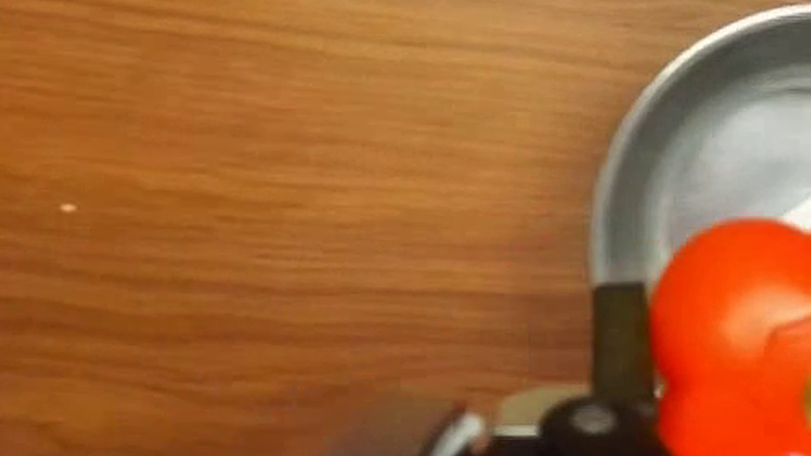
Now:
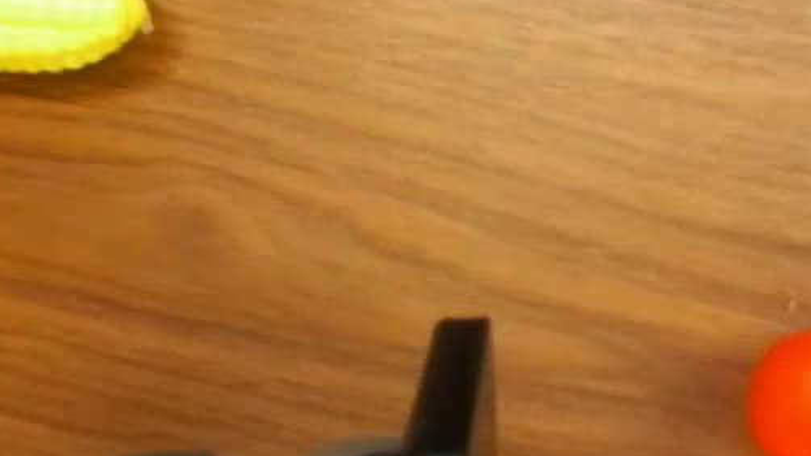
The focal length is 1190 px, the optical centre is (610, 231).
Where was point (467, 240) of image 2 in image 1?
out of view
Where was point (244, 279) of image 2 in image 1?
out of view
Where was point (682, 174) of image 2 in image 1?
out of view
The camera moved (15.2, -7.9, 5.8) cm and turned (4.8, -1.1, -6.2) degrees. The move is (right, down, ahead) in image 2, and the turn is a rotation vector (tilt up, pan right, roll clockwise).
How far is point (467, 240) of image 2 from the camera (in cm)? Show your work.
Match in image 1: out of view, so can't triangulate
Depth ≈ 29.4 cm
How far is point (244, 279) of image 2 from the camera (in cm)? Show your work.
Match in image 1: out of view, so can't triangulate
Depth ≈ 29.5 cm
